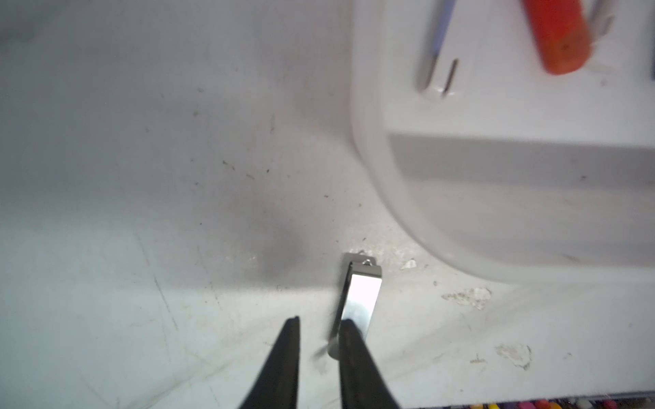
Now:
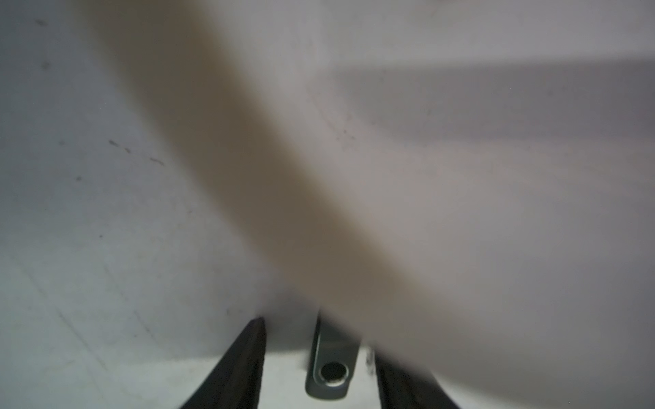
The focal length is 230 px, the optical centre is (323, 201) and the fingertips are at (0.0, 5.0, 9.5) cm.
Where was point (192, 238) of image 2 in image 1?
[263, 229]
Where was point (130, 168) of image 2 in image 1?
[232, 180]
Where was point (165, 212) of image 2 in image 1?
[248, 210]
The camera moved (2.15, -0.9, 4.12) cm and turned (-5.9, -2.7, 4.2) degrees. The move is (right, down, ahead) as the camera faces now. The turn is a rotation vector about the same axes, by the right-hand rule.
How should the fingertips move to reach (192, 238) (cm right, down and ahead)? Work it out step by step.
In image 1: (263, 229)
Lens distortion: small
Corrected for the turn = (263, 229) rotated by (5.9, 2.7, -4.2) degrees = (276, 209)
Parallax in x = 276 - 192 = 84 px
Pixels from centre = 276 - 323 = -47 px
Depth = (focal length * move right - pixels from centre * move ahead) / parallax = (230 * 2.15 - (-47) * 4.12) / 84 = (494.5 - (-193.64)) / 84 = 688.14 / 84 = 8.2 cm
Right of the camera = (x - centre x) * depth / focal length = (192 - 323) * 8.2 / 230 = -4.7 cm
Down from the camera = (y - centre y) * depth / focal length = (238 - 201) * 8.2 / 230 = 1.3 cm
From the fingertips = (right, down, depth) - fingertips = (-4.7, 1.3, 8.2) - (0.0, 5.0, 9.5) = (-4.7, -3.7, -1.3) cm
Would closing now pinch that exact spot? no
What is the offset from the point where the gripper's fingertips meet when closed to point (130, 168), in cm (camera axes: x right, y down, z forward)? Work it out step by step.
In image 1: (232, 180)
Lens distortion: small
Corrected for the turn = (232, 180) rotated by (5.9, 2.7, -4.2) degrees = (241, 163)
Parallax in x = 241 - 130 = 111 px
Pixels from centre = 241 - 323 = -82 px
Depth = (focal length * move right - pixels from centre * move ahead) / parallax = (230 * 2.15 - (-82) * 4.12) / 111 = (494.5 - (-337.84)) / 111 = 832.34 / 111 = 7.5 cm
Right of the camera = (x - centre x) * depth / focal length = (130 - 323) * 7.5 / 230 = -6.3 cm
Down from the camera = (y - centre y) * depth / focal length = (168 - 201) * 7.5 / 230 = -1.1 cm
From the fingertips = (right, down, depth) - fingertips = (-6.3, -1.1, 7.5) - (0.0, 5.0, 9.5) = (-6.3, -6.1, -2.0) cm
Would closing now pinch that exact spot? no
